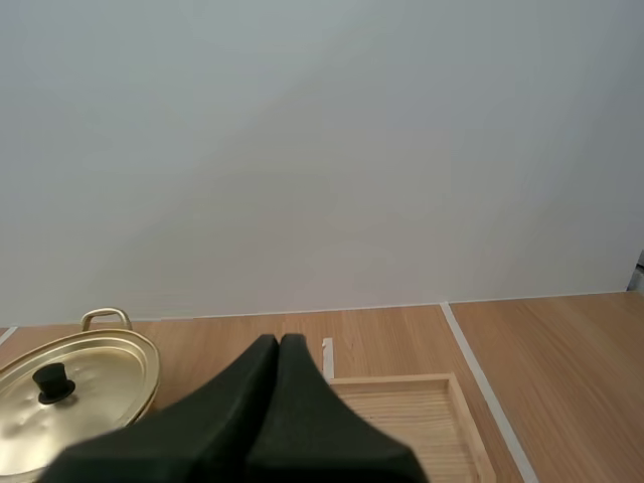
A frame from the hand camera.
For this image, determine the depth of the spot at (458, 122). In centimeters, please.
The camera is 42 centimeters from the spot at (458, 122).
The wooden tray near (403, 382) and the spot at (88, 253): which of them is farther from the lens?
The spot at (88, 253).
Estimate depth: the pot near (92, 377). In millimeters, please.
Estimated at 351 millimeters.
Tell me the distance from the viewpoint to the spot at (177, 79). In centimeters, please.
40 centimeters from the camera.
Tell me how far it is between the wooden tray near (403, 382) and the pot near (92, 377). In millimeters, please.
Close to 294 millimeters.
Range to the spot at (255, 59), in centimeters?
Its depth is about 39 centimeters.
